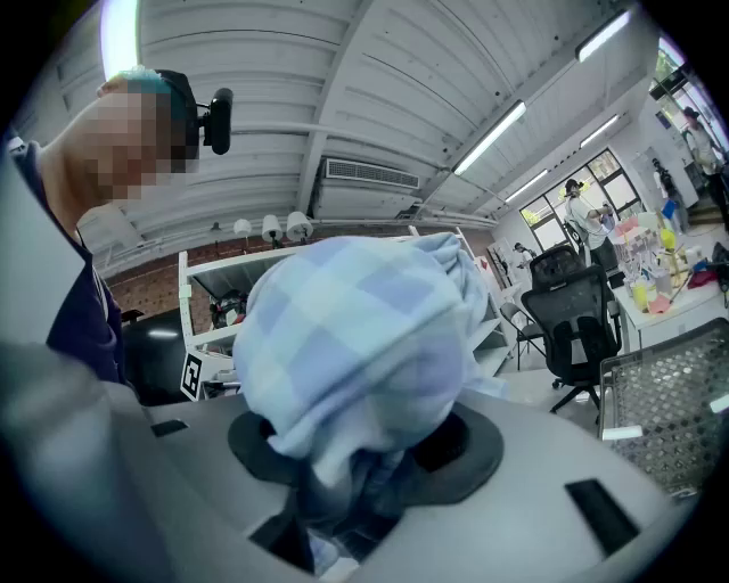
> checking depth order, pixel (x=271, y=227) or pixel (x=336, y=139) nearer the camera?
pixel (x=271, y=227)
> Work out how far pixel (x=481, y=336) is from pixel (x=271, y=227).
2.20 meters
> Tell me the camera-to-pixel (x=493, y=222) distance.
3.89 meters
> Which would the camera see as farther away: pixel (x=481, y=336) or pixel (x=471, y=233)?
pixel (x=471, y=233)
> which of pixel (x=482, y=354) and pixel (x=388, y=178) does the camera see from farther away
pixel (x=482, y=354)
